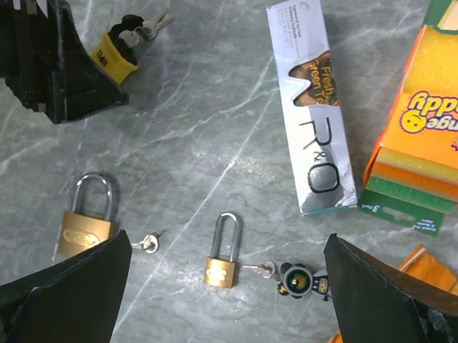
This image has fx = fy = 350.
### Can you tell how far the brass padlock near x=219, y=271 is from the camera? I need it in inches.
Around 13.3 inches.

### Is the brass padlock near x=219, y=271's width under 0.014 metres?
Nope.

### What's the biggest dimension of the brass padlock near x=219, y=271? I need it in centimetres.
Around 7.3 centimetres.

